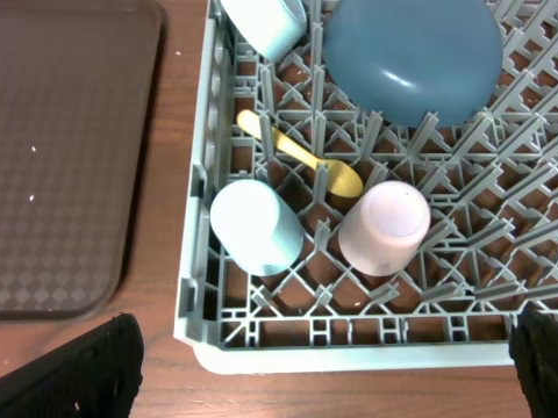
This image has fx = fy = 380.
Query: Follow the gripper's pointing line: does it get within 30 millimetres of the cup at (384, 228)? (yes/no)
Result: no
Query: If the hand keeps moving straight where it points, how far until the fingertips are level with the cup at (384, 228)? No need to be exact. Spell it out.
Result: one hundred eighty-eight millimetres
